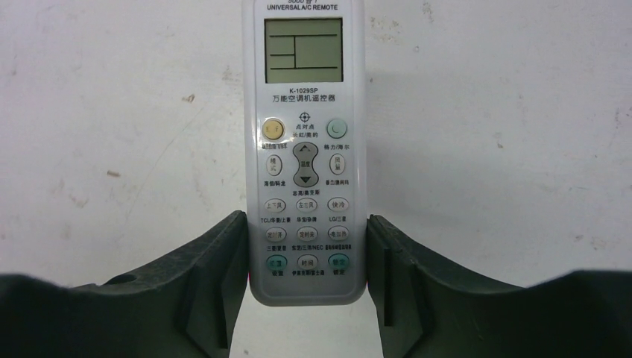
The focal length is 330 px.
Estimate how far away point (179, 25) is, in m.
0.25
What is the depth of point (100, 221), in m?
0.27
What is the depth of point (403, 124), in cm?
23.9
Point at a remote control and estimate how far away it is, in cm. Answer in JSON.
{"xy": [303, 33], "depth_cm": 12.5}
